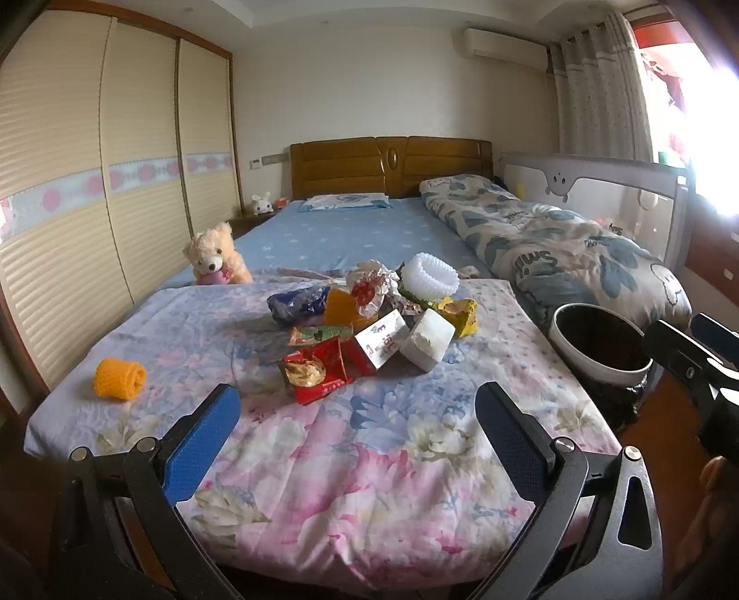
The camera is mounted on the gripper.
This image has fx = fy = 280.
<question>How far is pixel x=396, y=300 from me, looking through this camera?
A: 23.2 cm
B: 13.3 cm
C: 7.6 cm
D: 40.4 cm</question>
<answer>D</answer>
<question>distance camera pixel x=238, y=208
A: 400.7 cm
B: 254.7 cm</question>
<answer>B</answer>
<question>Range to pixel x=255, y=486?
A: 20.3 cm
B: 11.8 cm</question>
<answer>A</answer>
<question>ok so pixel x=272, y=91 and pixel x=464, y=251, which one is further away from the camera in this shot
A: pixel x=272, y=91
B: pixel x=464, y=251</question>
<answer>A</answer>
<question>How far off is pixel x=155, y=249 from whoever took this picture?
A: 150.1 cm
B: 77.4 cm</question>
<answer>A</answer>
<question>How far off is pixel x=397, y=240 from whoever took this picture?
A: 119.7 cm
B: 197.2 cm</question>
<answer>A</answer>
